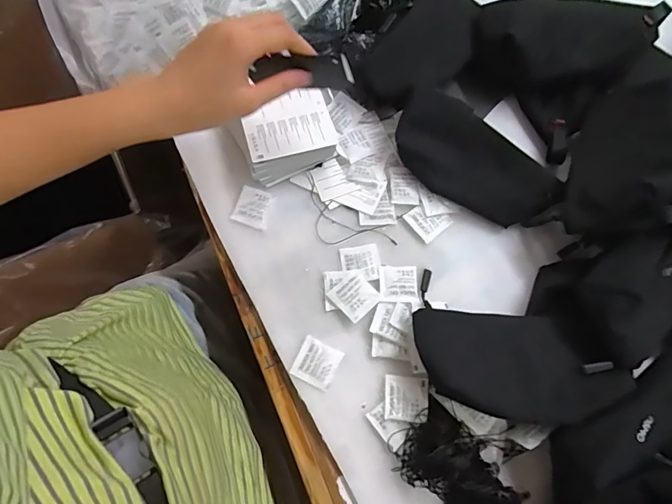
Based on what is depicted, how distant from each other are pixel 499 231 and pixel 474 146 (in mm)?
98

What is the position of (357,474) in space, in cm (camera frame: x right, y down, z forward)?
(1.9, 20.1, 39.6)

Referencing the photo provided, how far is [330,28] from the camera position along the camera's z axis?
504 millimetres

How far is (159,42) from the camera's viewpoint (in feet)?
1.568

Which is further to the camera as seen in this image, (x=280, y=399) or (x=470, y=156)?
(x=470, y=156)

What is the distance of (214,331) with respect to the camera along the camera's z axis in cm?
50.8

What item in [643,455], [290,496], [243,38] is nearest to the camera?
[243,38]

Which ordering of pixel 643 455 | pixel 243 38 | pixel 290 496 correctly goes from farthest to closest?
1. pixel 290 496
2. pixel 643 455
3. pixel 243 38

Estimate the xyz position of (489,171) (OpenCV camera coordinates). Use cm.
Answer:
(16.8, -8.8, 48.0)

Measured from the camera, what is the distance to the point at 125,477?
0.971 ft

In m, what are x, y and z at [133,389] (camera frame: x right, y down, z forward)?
(-0.159, 0.108, 0.345)

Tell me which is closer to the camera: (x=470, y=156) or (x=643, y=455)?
(x=643, y=455)

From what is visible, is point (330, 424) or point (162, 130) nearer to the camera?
point (162, 130)

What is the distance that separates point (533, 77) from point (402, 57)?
157 millimetres

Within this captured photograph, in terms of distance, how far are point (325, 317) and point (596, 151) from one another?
0.330m

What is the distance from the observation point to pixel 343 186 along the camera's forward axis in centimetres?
48.4

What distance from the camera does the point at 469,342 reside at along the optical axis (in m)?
0.406

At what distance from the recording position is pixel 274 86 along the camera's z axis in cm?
36.2

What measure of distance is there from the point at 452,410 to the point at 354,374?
0.094 metres

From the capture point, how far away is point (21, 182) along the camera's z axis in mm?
347

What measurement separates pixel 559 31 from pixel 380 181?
0.842ft

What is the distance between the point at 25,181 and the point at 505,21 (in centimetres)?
51.0

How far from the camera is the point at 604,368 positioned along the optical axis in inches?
15.16
